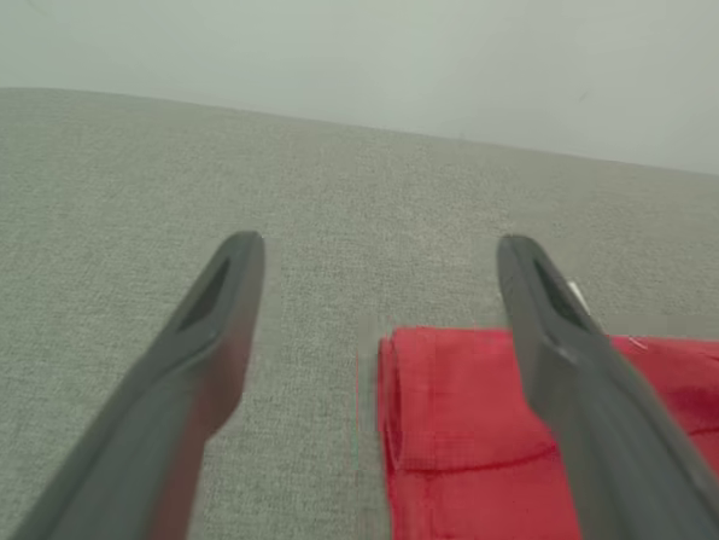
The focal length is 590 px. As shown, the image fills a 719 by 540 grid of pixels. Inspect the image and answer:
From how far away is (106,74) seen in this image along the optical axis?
599 mm

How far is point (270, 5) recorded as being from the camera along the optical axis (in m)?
0.559

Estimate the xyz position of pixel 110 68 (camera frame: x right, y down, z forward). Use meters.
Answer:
(-0.259, -0.211, 0.595)

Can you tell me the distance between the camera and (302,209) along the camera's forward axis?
32.0 cm

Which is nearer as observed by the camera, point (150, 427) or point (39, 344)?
point (150, 427)

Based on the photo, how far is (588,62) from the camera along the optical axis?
591mm

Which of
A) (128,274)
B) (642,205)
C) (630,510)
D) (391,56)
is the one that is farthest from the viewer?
(391,56)

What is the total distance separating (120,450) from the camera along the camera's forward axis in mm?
67

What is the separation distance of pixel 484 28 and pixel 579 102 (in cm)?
13.5

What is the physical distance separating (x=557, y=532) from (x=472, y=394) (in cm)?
5.6

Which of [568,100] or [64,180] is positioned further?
[568,100]

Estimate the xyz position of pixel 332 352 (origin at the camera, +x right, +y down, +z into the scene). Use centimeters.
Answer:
(-1.1, 3.3, 24.0)

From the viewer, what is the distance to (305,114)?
0.622 meters

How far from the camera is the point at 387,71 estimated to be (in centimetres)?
59.8

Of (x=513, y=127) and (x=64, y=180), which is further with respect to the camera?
(x=513, y=127)

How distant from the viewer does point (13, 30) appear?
572 millimetres

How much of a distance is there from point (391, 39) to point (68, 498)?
0.581 metres

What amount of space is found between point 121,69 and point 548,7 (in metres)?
0.439

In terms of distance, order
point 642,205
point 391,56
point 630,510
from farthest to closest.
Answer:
point 391,56 > point 642,205 > point 630,510

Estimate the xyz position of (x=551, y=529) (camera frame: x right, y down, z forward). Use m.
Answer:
(0.065, 0.088, 0.202)

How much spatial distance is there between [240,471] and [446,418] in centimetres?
7.7

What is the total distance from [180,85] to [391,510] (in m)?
0.532

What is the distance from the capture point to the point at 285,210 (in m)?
0.316
